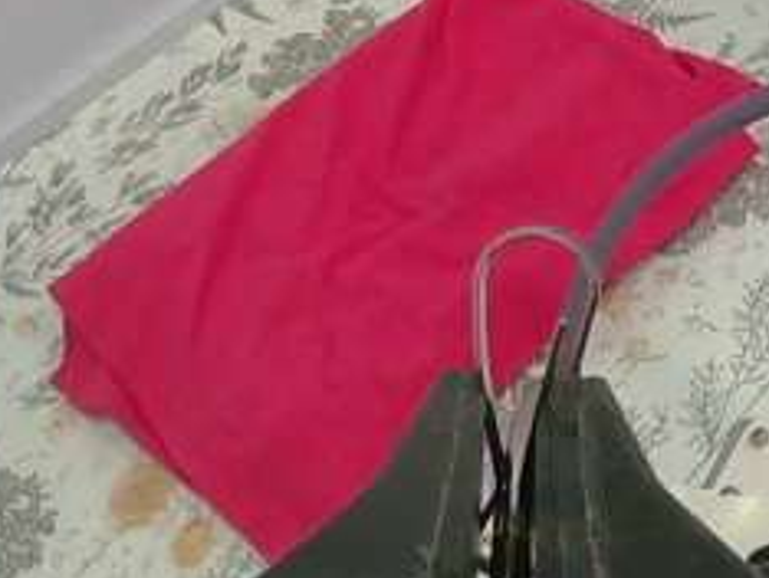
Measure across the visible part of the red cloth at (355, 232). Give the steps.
True span: about 30.2 cm
Edges: (146, 448), (582, 1)
Apparent span = sqrt((582 - 146)^2 + (448 - 1)^2) = 624 px
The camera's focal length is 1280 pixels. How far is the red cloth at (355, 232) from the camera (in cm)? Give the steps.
Depth = focal length * true span / apparent span = 1280 * 30.2 / 624 = 61.9 cm
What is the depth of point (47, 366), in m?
0.627
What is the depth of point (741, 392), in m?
0.531
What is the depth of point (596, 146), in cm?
60.0
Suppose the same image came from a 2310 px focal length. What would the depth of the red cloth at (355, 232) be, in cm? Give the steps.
Depth = focal length * true span / apparent span = 2310 * 30.2 / 624 = 111.8 cm
